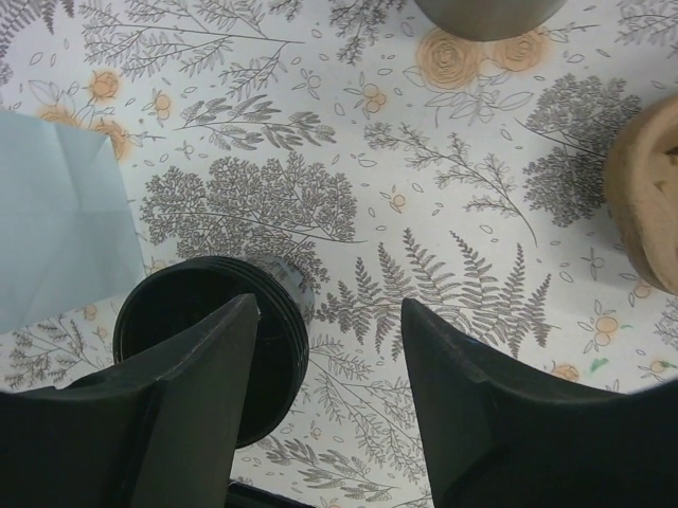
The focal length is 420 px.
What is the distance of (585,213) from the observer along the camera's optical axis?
25.8 centimetres

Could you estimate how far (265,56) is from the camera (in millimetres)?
271

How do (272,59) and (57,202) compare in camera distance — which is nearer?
(57,202)

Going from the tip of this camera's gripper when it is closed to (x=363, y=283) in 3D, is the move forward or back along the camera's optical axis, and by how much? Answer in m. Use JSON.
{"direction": "forward", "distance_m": 0.136}

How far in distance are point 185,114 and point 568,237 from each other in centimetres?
26.6

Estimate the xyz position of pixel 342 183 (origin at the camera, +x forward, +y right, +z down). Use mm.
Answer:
(277, 8, -49)

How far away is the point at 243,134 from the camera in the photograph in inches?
11.05

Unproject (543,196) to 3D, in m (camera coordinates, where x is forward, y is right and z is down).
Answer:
(0.260, 0.134, -0.039)

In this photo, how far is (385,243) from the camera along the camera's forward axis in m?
0.279

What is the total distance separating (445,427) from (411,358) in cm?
3.8

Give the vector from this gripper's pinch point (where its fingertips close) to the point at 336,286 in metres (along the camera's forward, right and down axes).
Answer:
(0.139, 0.005, 0.002)

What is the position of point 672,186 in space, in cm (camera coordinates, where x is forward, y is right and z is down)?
(22.8, 19.0, -3.9)

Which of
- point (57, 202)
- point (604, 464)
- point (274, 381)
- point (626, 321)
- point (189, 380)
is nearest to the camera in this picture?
point (604, 464)

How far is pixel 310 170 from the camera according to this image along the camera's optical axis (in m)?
0.278

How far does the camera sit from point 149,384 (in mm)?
70

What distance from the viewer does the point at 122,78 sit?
28.7 cm

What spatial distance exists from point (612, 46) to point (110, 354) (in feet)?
1.315

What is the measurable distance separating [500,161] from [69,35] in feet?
1.005

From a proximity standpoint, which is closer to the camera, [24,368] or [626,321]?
[626,321]

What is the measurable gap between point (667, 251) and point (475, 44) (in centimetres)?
15.7

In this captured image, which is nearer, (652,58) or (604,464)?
(604,464)

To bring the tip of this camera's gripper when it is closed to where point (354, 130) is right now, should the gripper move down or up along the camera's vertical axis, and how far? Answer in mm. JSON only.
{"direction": "up", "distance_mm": 101}

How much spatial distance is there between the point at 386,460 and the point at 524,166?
0.227 metres

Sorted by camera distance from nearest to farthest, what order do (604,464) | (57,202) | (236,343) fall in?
(604,464)
(236,343)
(57,202)

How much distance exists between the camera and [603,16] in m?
0.240

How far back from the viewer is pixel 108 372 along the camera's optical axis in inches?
3.20

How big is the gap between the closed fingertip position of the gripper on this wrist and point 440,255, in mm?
147
